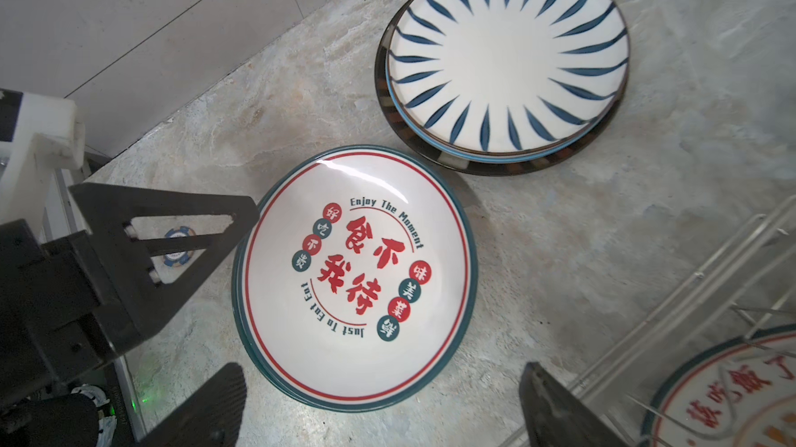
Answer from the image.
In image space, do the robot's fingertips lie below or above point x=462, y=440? above
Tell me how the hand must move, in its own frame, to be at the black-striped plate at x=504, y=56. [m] 0.117 metres right, 0.079 metres up and 0.247 metres forward
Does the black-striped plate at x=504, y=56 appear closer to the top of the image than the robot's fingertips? yes
